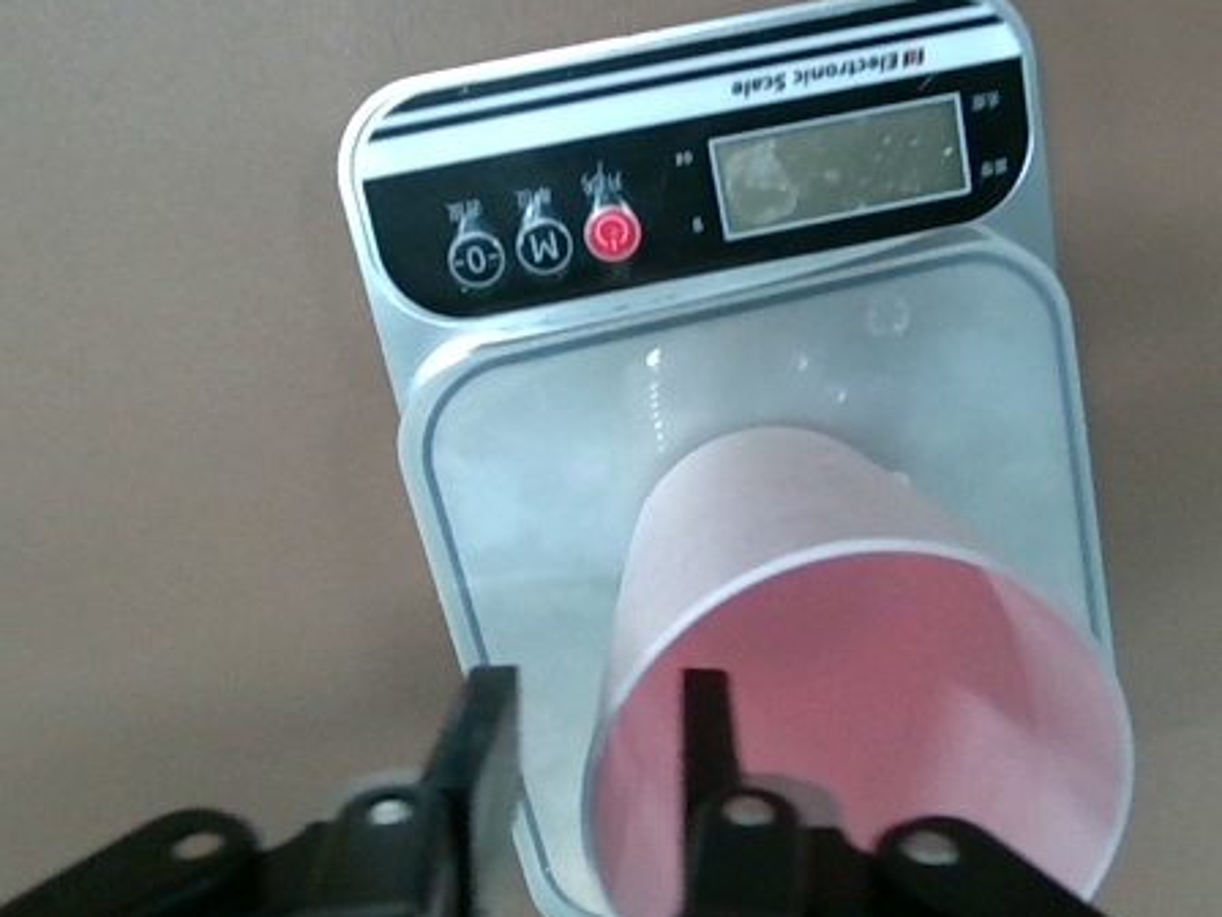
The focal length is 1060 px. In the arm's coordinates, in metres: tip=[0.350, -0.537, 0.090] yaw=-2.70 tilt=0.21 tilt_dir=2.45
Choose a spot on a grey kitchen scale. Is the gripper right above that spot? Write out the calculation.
Grey kitchen scale: at (713, 162)
Spot straight below the gripper: (596, 733)
Error right in the picture: about 0.029 m
Error up in the picture: about 0.078 m
Picture right, in the arm's axes = (cos(yaw), sin(yaw)) = (cos(-2.70), sin(-2.70)) = (-0.904, -0.427)
Picture up, in the arm's axes = (-sin(yaw), cos(yaw)) = (0.427, -0.904)
Move = error right * picture right + error up * picture up = 0.029 * (-0.904, -0.427) + 0.078 * (0.427, -0.904) = (0.007, -0.083) m
Target = tip + move = (0.350, -0.537) + (0.007, -0.083) = (0.357, -0.620) m
Length of the move = sqrt(0.007^2 + (-0.083)^2) = 0.083 m
Lined up (within 0.02 m)? 0.083 >= 0.02, so no
